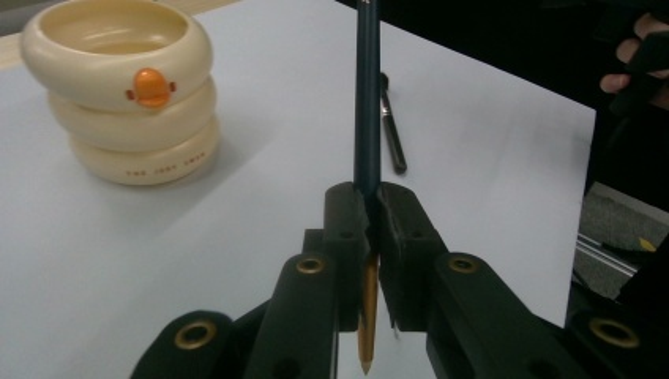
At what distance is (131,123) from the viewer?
20.4 centimetres

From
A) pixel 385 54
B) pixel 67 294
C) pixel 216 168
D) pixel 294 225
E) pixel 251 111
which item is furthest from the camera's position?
pixel 385 54

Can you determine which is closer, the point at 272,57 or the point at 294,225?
the point at 294,225

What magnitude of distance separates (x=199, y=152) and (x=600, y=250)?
1.353m

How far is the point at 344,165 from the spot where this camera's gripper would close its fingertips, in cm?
19.0

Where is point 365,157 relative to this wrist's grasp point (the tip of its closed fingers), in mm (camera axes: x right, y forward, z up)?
(-2, -23, 15)

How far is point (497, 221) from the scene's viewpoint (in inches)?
11.27

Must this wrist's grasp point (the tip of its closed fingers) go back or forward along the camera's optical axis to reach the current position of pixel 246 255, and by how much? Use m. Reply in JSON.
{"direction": "forward", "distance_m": 0.113}

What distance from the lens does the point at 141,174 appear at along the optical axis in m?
0.229

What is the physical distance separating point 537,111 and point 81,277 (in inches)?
19.32

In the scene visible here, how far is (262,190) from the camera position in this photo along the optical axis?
0.867 ft

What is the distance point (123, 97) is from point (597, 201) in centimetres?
158.9

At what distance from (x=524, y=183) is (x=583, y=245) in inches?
42.00

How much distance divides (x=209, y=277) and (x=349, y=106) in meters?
0.227

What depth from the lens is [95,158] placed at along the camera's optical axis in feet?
0.735

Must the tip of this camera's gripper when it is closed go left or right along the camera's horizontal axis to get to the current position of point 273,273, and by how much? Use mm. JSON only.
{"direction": "left", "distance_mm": 49}

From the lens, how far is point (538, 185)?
330 millimetres

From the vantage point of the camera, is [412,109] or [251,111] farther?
[412,109]

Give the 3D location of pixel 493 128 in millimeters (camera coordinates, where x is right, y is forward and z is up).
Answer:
(179, 383, 68)

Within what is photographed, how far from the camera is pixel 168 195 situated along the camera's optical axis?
9.67 inches

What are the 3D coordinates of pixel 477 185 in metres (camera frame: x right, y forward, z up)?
(0.132, 0.314, 0.003)

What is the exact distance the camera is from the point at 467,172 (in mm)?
323

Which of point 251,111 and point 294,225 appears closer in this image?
point 294,225

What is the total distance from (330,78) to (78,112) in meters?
0.256

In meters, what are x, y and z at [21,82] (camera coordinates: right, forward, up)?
(-0.272, 0.295, 0.093)

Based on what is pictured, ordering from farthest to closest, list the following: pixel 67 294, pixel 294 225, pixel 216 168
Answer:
pixel 216 168, pixel 294 225, pixel 67 294

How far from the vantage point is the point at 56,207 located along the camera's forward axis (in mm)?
223
